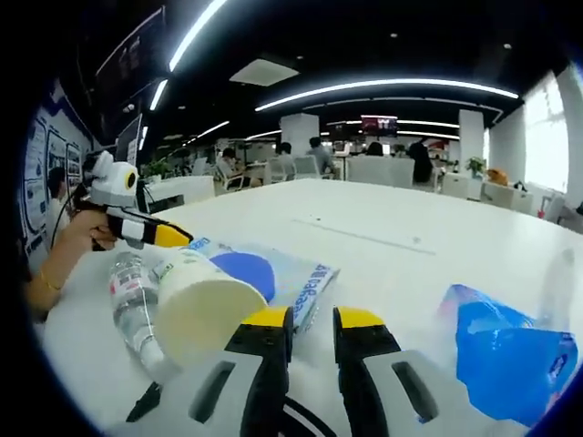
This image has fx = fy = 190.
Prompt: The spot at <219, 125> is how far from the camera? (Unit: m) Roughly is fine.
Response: 4.55 m

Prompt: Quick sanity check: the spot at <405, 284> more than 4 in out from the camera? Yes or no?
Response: Yes

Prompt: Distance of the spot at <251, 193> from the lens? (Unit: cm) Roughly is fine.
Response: 77 cm

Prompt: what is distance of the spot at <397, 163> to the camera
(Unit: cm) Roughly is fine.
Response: 126 cm

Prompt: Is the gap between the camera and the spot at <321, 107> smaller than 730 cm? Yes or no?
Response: Yes

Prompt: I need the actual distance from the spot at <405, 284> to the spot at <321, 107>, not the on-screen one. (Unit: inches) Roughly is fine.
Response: 213 in

